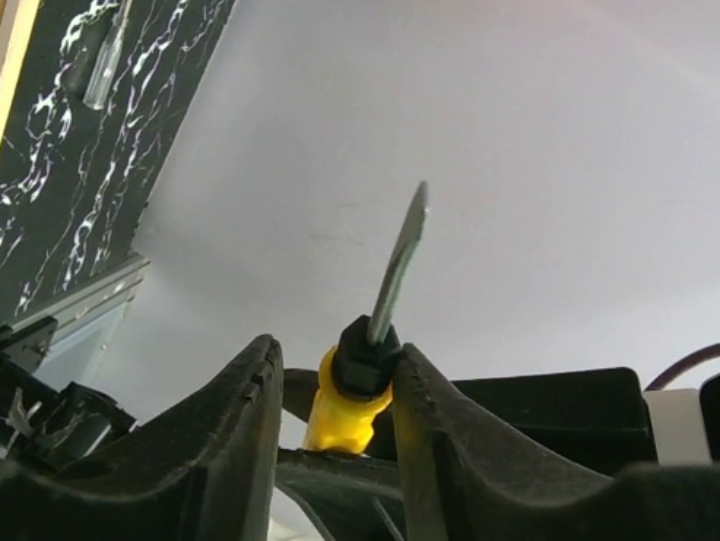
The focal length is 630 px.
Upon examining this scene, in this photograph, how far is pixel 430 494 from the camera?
0.080 metres

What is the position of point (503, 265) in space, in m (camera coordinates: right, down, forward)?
(0.165, -0.006, 0.734)

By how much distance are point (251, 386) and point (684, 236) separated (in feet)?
2.274

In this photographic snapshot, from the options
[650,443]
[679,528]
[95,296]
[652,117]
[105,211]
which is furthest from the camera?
[95,296]

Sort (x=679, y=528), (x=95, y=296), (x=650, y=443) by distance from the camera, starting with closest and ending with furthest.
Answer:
(x=679, y=528), (x=650, y=443), (x=95, y=296)

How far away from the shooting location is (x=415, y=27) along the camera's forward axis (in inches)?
26.41

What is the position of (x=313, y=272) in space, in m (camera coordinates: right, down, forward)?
(-0.058, 0.003, 0.775)

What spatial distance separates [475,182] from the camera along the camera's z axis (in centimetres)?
71.1

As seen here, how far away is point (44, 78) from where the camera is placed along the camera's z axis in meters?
0.402

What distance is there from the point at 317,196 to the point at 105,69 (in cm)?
32.8

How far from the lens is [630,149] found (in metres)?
0.673

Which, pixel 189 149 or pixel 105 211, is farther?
pixel 189 149

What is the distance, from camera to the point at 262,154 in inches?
29.11

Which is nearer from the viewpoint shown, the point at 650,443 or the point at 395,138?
the point at 650,443

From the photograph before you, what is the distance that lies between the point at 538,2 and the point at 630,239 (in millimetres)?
271

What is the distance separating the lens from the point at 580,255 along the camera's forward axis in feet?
2.349

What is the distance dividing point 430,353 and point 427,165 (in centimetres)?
23.0

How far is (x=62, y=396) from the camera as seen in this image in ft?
1.775

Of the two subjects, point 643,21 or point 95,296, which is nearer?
point 643,21

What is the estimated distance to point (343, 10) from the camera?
2.220 feet

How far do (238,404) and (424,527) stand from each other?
33 mm

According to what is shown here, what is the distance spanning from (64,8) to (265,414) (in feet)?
1.214

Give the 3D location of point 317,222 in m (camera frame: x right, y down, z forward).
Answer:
(-0.051, -0.057, 0.755)
